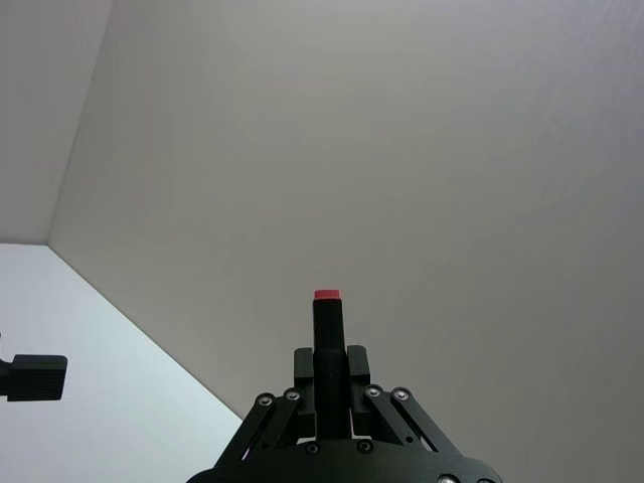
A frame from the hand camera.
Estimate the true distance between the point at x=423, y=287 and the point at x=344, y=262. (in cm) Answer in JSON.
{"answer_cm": 9.1}
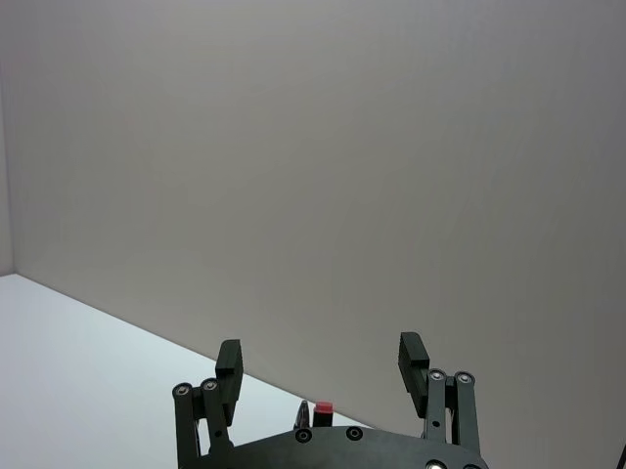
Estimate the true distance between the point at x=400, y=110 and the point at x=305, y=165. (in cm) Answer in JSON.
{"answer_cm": 11.9}
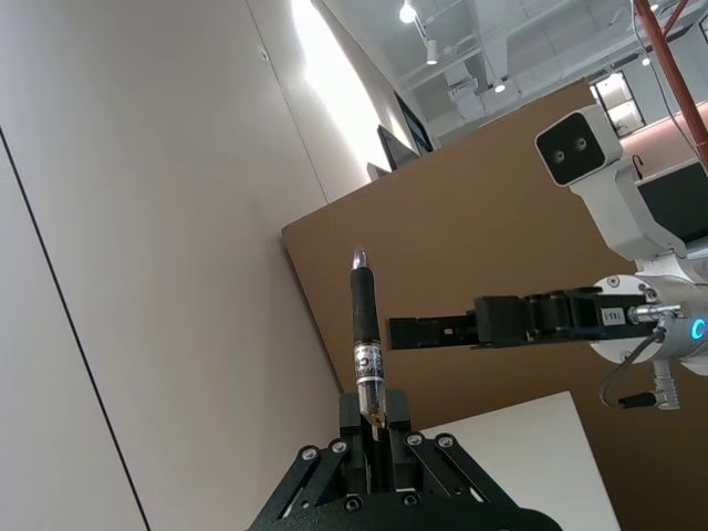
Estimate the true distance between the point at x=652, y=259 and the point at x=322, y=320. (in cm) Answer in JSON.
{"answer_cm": 80.2}
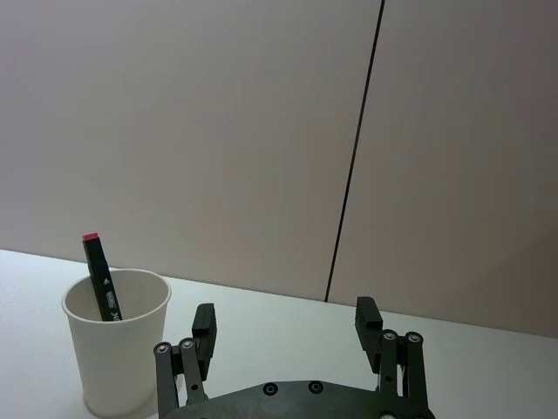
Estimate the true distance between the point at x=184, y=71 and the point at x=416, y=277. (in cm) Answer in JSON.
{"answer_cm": 43.9}
